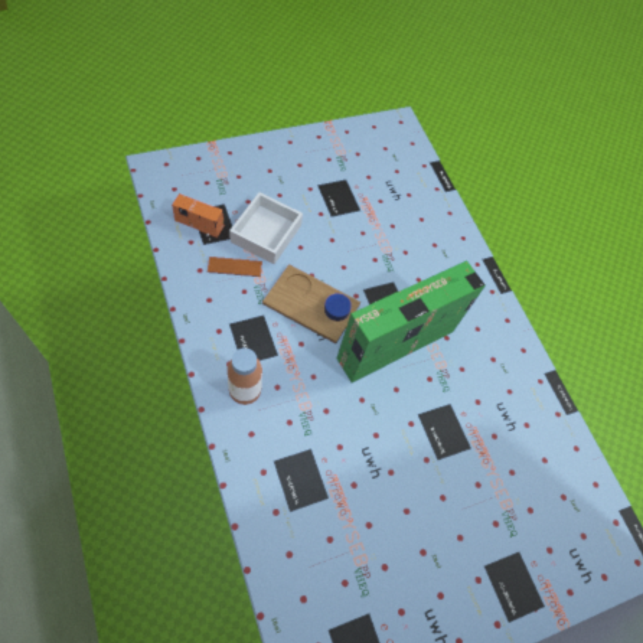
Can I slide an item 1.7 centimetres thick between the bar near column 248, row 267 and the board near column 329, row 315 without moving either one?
yes
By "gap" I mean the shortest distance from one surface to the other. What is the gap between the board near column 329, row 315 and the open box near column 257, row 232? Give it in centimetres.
2.0
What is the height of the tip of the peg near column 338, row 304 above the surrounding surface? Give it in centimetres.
1.5
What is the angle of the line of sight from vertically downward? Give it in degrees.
29
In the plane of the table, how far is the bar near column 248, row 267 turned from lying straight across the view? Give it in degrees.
2
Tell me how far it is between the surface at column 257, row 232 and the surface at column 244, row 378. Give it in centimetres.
28.6
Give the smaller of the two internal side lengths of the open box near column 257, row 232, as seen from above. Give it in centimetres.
6.9
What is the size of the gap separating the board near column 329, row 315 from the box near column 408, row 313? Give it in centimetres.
2.0
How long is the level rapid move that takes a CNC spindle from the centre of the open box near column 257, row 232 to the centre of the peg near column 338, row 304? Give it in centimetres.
17.2
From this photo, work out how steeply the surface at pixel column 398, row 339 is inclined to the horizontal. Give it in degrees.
90
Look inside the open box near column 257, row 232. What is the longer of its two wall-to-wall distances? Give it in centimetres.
7.8
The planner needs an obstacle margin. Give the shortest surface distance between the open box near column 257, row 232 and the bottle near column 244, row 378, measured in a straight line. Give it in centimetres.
18.5
